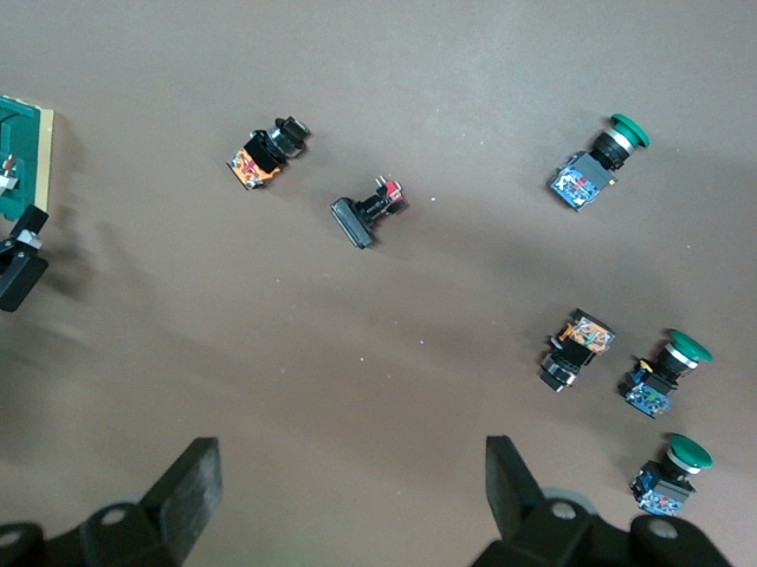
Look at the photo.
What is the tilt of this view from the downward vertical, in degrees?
19

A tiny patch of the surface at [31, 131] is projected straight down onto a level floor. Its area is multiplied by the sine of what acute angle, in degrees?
5

